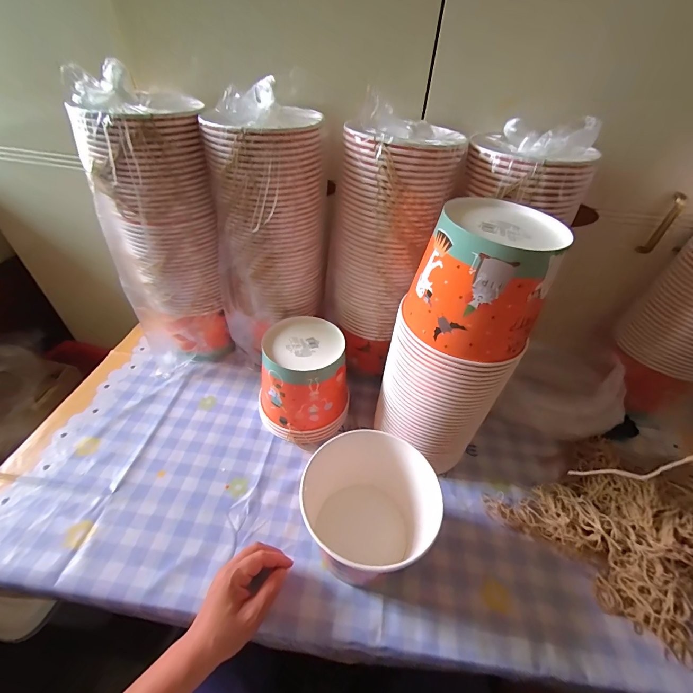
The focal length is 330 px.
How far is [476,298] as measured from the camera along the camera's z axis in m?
0.34

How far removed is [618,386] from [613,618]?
0.32 metres

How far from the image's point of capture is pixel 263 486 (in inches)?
20.49

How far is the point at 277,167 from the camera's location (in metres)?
0.43

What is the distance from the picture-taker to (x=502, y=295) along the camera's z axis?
32.8 centimetres

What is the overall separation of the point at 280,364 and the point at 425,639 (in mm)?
394

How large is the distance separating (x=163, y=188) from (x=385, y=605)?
25.09 inches

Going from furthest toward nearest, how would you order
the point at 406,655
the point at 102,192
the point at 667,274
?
the point at 667,274, the point at 102,192, the point at 406,655

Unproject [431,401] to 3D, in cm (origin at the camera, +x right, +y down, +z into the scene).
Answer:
(11.8, 7.6, 45.7)

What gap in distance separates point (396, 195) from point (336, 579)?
0.51 metres

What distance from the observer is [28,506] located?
470 mm

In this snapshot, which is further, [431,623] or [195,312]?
[195,312]

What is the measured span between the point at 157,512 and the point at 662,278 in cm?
90.8

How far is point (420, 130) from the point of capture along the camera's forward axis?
1.599ft

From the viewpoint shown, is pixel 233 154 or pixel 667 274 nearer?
pixel 233 154

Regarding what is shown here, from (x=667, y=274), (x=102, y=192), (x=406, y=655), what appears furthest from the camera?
(x=667, y=274)

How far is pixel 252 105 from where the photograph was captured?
431 mm

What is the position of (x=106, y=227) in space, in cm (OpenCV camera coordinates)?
(-37.2, -18.4, 51.1)

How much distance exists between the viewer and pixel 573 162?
1.310ft

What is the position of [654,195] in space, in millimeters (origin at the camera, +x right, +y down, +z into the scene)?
(564, -277, 605)

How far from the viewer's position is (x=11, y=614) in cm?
65.7

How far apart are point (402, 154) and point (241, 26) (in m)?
0.62

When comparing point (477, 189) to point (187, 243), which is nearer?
point (477, 189)
